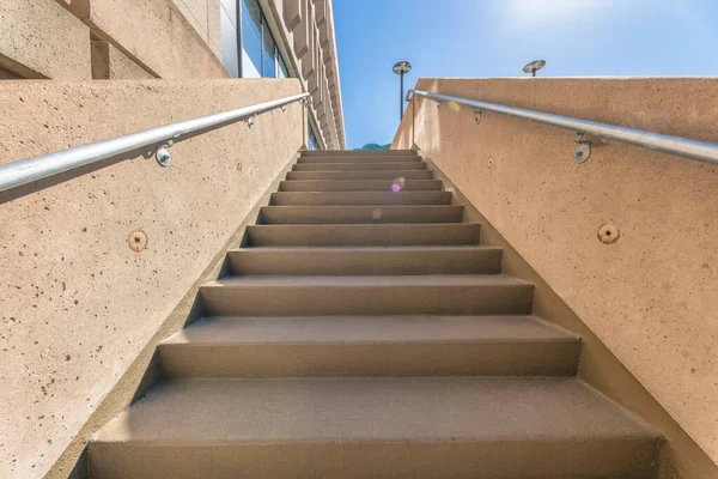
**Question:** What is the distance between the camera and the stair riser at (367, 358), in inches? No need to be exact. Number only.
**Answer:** 52

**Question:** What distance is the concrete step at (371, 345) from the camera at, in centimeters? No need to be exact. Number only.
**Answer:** 132

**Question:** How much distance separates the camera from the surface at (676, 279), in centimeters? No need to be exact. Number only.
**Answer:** 104

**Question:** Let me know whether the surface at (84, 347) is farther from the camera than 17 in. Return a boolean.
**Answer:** true

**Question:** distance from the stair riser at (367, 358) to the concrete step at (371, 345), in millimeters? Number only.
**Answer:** 52

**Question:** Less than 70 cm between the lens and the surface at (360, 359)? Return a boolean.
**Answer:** false

